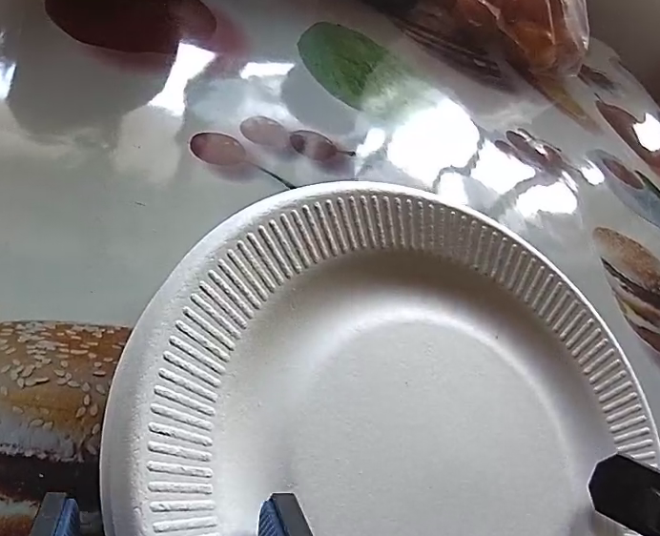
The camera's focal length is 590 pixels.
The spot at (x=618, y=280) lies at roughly 29.3 cm from the camera.
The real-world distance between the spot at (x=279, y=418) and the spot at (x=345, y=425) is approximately 1.8 cm.
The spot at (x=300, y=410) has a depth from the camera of 14.1 cm.
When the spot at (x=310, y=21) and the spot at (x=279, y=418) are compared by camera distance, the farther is the spot at (x=310, y=21).
